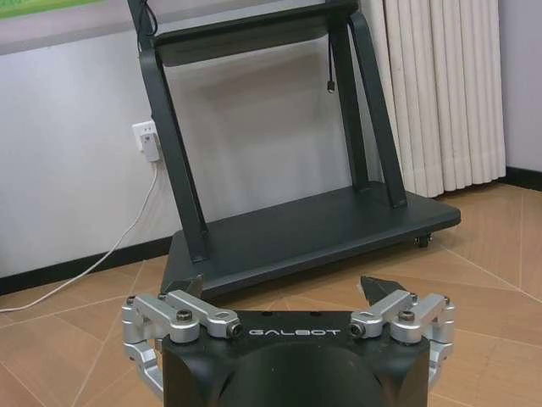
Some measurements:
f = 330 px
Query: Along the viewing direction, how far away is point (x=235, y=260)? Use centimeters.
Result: 76.2 cm.
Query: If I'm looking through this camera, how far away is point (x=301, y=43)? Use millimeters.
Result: 1029 mm.
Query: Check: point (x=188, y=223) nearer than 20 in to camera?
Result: No.
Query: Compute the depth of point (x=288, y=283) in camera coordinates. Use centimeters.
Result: 78.6 cm.
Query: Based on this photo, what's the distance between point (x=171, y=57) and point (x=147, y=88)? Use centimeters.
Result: 13.8 cm.
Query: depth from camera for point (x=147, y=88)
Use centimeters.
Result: 75.2 cm.
